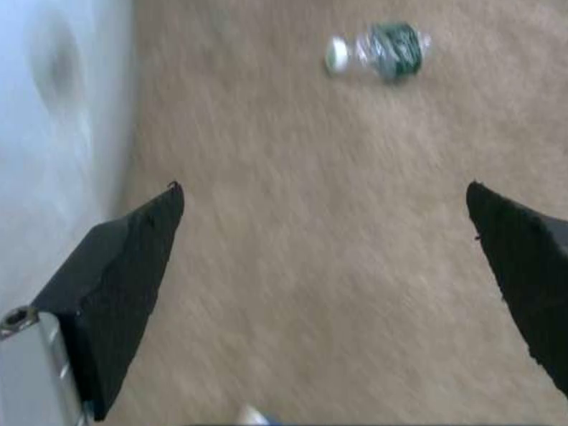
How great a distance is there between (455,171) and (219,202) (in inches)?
12.63

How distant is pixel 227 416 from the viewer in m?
0.290

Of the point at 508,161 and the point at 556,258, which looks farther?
the point at 508,161

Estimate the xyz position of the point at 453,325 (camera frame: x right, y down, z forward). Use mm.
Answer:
(184, 91, 369)

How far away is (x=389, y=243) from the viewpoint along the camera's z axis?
0.394 meters

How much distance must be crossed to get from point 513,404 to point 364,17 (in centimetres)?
45.4

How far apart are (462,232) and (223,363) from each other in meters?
0.311

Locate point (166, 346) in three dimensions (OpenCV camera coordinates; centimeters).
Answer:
(-10.0, 8.5, 30.1)

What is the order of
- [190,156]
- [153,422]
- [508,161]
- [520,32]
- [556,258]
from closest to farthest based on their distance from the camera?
[556,258], [153,422], [190,156], [508,161], [520,32]

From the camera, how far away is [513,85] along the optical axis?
1.906ft

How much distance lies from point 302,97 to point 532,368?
358mm

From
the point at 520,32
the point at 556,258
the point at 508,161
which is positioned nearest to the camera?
the point at 556,258

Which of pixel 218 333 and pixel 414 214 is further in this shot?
pixel 414 214

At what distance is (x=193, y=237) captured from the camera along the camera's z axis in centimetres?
34.5

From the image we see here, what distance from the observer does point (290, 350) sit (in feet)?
1.058

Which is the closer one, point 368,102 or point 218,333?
point 218,333

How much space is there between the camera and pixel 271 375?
310mm

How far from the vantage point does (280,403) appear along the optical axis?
302mm

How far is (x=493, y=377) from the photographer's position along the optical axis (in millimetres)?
354

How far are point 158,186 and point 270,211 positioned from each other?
0.384ft

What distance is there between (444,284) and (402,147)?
14.8cm

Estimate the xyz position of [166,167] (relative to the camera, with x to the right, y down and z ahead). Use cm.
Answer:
(-12.3, -3.7, 36.9)

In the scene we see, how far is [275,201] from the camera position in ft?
1.251
